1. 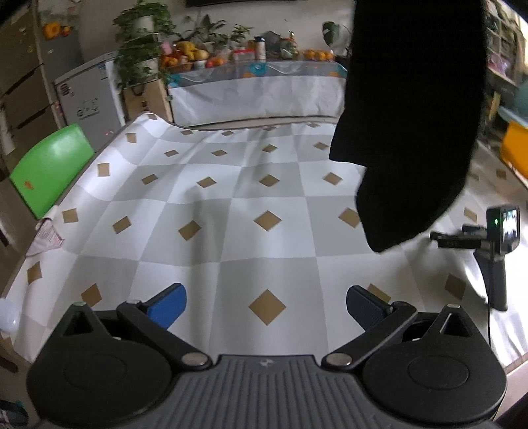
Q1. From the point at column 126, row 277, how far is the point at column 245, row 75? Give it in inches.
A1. 59.5

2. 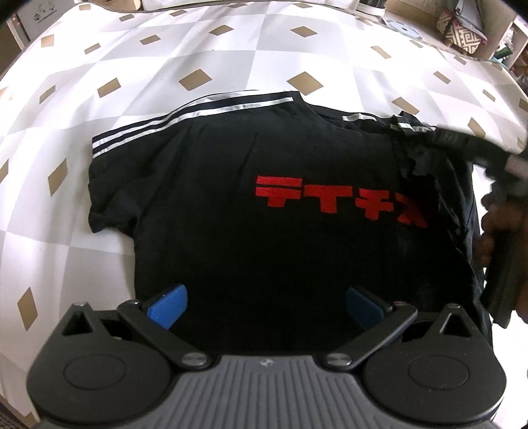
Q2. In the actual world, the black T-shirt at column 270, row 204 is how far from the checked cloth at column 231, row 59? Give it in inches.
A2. 11.6

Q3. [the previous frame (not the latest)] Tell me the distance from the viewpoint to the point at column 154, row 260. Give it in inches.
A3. 17.5

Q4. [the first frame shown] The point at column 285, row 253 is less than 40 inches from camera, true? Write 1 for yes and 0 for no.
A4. 1

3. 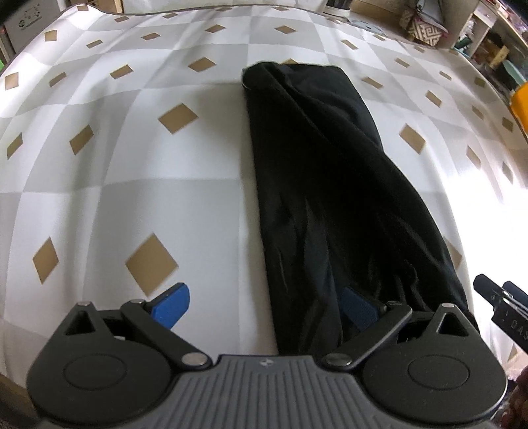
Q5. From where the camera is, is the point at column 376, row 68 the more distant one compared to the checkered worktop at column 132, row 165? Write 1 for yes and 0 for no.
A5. 1

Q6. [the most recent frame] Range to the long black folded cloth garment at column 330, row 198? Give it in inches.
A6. 9.6

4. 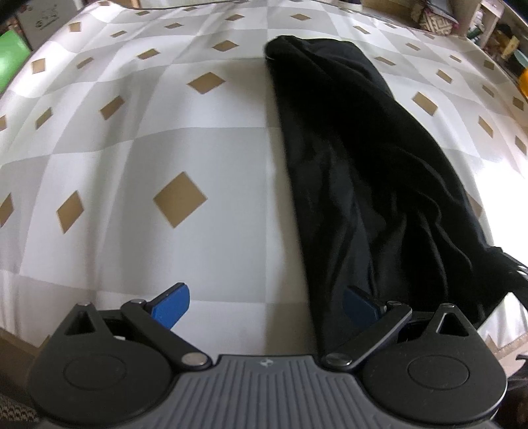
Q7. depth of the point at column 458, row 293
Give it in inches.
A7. 7.2

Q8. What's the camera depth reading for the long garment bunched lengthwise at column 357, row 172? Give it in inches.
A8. 9.4

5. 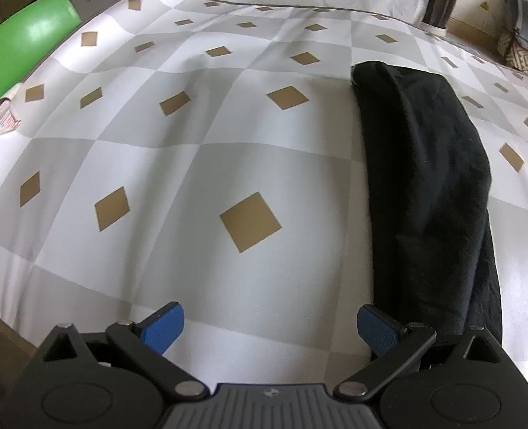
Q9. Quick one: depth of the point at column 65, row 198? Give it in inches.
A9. 11.6

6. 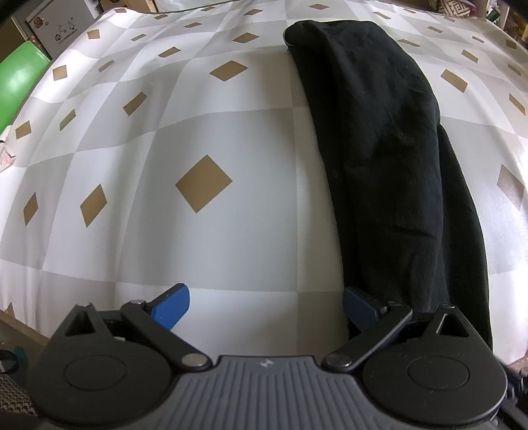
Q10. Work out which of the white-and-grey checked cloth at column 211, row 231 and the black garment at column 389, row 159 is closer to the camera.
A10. black garment

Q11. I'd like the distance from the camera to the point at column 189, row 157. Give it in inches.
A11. 9.2

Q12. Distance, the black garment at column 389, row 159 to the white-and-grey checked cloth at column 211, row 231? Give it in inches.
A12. 6.1

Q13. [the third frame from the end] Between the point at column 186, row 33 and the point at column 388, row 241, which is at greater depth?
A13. point at column 186, row 33

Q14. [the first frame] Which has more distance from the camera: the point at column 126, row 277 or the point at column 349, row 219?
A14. point at column 349, row 219

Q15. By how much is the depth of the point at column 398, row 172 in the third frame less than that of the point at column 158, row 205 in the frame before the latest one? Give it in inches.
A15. 2.1

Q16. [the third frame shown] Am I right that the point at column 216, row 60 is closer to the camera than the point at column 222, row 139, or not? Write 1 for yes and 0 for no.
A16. 0

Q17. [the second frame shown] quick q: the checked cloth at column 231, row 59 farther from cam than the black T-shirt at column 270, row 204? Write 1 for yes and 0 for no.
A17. 1

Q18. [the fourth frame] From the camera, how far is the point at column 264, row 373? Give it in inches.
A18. 2.1

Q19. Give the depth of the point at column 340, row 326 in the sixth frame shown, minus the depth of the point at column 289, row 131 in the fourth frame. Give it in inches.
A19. -3.7

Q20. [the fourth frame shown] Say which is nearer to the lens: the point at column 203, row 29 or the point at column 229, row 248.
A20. point at column 229, row 248

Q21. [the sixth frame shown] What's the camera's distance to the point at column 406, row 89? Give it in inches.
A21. 7.6

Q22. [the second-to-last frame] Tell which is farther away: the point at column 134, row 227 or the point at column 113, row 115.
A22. point at column 113, row 115

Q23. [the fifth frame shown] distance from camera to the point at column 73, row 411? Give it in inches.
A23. 1.6

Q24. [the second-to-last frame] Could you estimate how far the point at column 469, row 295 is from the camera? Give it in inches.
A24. 6.7

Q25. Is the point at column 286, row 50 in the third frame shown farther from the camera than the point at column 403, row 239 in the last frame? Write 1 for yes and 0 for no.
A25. 1

